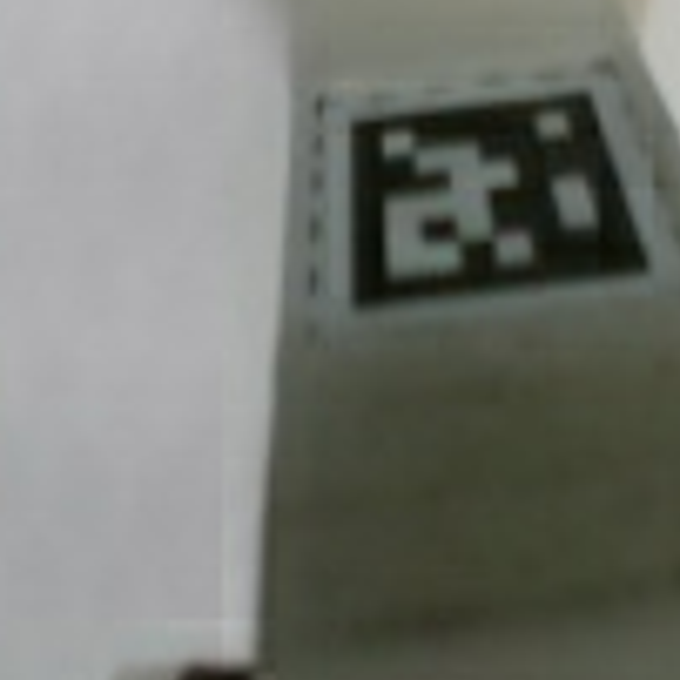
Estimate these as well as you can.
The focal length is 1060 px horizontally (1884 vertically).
(1) Is it the leg seen at column 528, row 447 or the spot at pixel column 198, row 373 that's closer to the camera?
Solution: The leg seen at column 528, row 447.
(2) I need to know: is the spot at pixel column 669, row 16 over 10 in from the camera?
Solution: No.
(3) How far from the spot at pixel column 3, row 212 is the leg seen at column 528, row 447?
Solution: 3.8 in.
